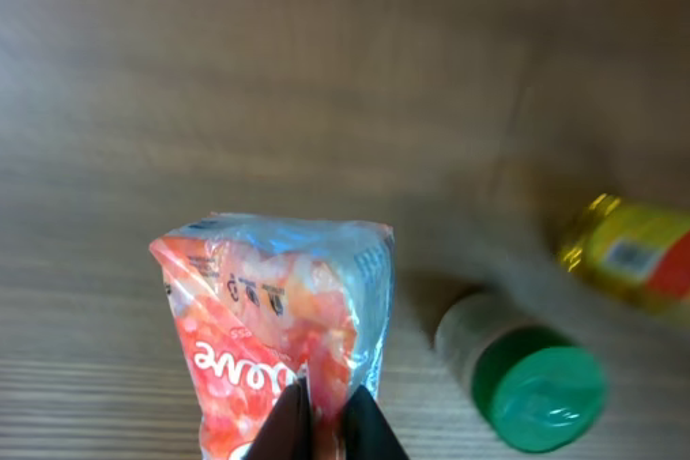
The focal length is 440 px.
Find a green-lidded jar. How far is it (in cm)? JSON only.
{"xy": [530, 376], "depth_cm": 22.5}
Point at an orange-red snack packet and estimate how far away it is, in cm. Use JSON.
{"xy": [279, 283], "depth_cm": 8.4}
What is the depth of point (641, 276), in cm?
23.9
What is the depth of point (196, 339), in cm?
10.9
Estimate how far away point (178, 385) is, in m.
0.292
